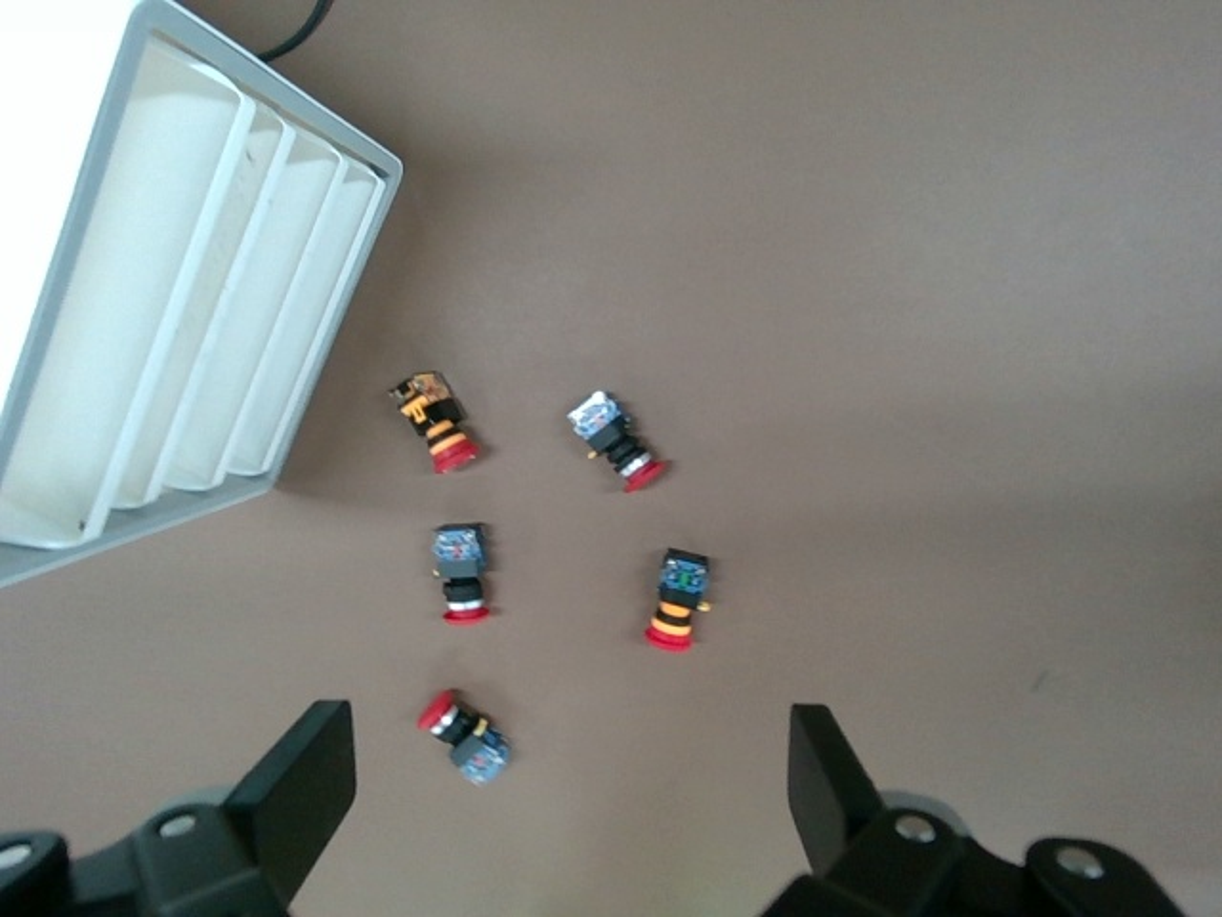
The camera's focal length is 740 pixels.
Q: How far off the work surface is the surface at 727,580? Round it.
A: It's 0 inches up.
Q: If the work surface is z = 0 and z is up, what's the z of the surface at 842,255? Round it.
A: Its height is 0 inches.
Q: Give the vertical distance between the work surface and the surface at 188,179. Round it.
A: Its height is 9 inches.
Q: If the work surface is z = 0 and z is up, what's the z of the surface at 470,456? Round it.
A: It's 1 inch up.
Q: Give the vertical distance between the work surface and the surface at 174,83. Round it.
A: Its height is 10 inches.
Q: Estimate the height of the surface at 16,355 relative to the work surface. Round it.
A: Its height is 11 inches.
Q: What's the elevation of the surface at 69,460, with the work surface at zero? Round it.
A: It's 9 inches up.
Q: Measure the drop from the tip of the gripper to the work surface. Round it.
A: The tips are 17 inches up.
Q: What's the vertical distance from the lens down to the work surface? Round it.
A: The camera is at 23 inches.
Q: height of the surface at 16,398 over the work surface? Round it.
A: Its height is 11 inches.
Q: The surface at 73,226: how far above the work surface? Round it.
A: It's 11 inches up.
